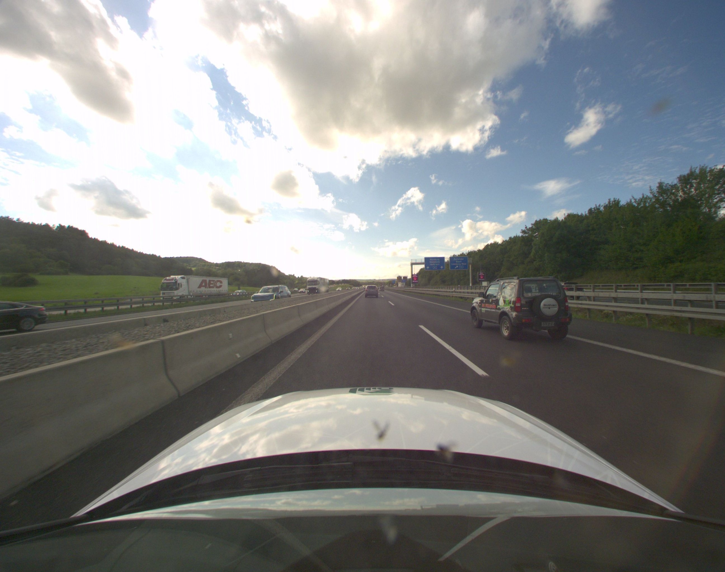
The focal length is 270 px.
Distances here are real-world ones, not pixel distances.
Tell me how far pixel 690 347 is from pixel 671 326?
5560mm

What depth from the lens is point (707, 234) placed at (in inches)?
1083

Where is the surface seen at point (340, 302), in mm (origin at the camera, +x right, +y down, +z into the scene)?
(-2373, 1557, 23988)

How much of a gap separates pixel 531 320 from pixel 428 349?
250cm

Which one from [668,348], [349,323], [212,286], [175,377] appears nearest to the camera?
[175,377]

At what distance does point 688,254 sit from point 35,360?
43.9 metres

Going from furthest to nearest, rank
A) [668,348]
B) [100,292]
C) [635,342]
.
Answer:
1. [100,292]
2. [635,342]
3. [668,348]

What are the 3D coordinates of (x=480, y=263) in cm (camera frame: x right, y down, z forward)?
(3041, -557, 7331)

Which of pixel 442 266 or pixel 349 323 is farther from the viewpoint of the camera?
pixel 442 266

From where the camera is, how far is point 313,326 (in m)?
10.5

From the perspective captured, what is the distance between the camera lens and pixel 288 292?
2388 cm

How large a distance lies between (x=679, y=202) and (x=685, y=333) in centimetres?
3738

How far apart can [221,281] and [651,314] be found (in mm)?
58798

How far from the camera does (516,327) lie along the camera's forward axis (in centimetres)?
705

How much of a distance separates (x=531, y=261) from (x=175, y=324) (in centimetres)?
6153

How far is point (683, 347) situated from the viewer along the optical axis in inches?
248

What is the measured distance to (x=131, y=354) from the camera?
325 cm

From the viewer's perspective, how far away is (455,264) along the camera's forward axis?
73073 mm

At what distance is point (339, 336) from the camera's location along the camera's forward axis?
8.31 metres

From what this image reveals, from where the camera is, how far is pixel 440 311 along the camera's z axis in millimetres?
15878

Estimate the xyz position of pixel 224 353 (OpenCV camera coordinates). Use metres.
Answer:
(-2.72, 1.30, 5.13)

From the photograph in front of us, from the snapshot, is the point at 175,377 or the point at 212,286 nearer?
the point at 175,377

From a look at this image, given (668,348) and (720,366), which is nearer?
(720,366)
